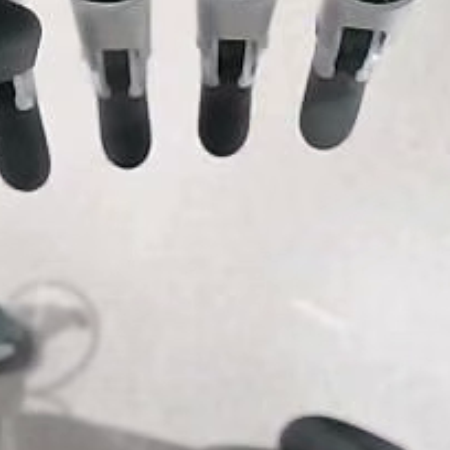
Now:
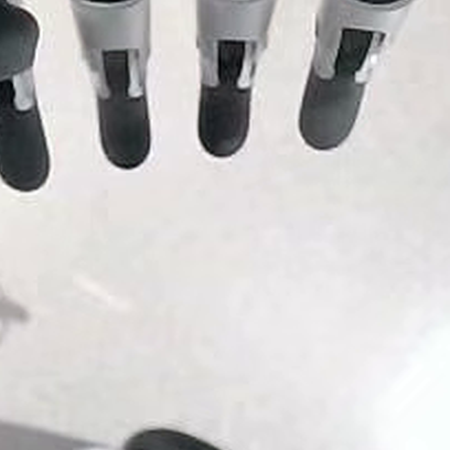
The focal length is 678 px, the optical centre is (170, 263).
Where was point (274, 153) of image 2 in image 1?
[406, 156]
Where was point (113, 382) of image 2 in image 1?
[267, 375]
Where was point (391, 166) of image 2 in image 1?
out of view
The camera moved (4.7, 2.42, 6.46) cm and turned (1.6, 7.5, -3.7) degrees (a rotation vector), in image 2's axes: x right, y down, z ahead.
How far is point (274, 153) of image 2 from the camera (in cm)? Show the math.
Same point in image 1: (406, 156)
Lens distortion: small
Corrected for the turn = (406, 156) rotated by (-1.6, -7.5, 3.7) degrees = (315, 191)
Disparity in x = 315 - 274 = 41 px
Pixels from centre = 315 - 170 = 145 px
Depth = (focal length * move right - pixels from centre * move ahead) / disparity = (678 * 4.7 - 145 * 6.46) / 41 = (3186.6 - 936.7) / 41 = 2249.9 / 41 = 54.9 cm
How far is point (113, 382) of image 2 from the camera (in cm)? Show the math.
Same point in image 1: (267, 375)
Lens distortion: small
Corrected for the turn = (267, 375) rotated by (-1.6, -7.5, 3.7) degrees = (170, 397)
Disparity in x = 170 - 113 = 57 px
Pixels from centre = 170 - 170 = 0 px
Depth = (focal length * move right - pixels from centre * move ahead) / disparity = (678 * 4.7 - 0 * 6.46) / 57 = (3186.6 - 0) / 57 = 3186.6 / 57 = 55.9 cm
